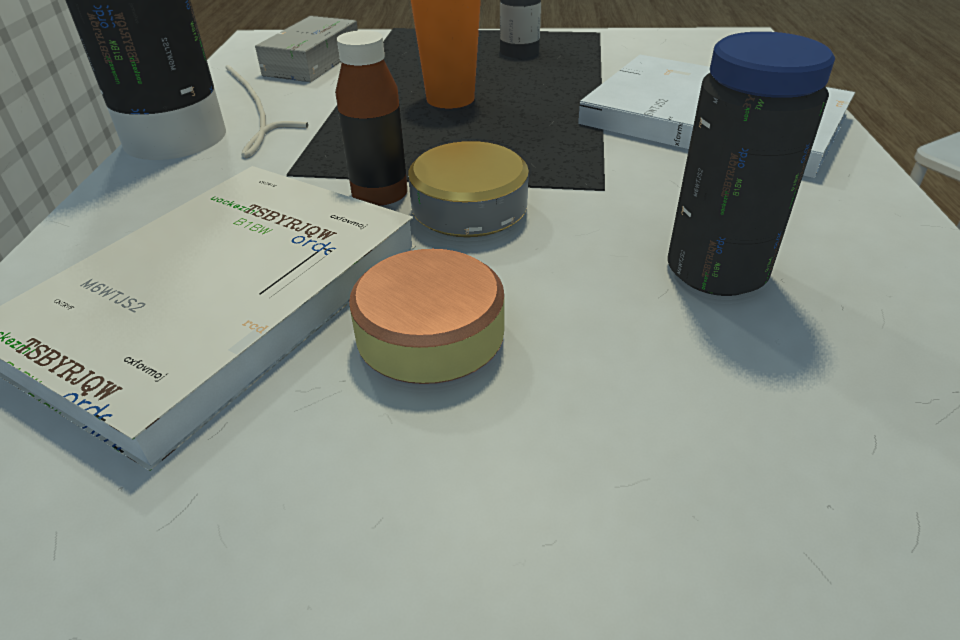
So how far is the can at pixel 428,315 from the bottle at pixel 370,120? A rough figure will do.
About 18 centimetres
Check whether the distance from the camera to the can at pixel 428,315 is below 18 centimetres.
No
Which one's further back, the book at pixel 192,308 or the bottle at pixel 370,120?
The bottle
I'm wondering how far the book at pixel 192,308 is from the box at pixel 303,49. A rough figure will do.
About 41 centimetres
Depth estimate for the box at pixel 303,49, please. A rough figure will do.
About 68 centimetres
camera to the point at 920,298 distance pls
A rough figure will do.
About 41 centimetres
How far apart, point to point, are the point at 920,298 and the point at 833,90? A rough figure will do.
About 28 centimetres
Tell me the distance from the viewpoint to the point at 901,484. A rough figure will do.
About 30 centimetres
